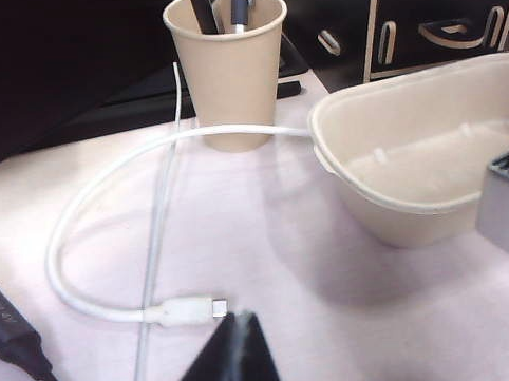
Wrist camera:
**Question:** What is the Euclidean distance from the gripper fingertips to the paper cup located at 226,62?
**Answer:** 20.4 cm

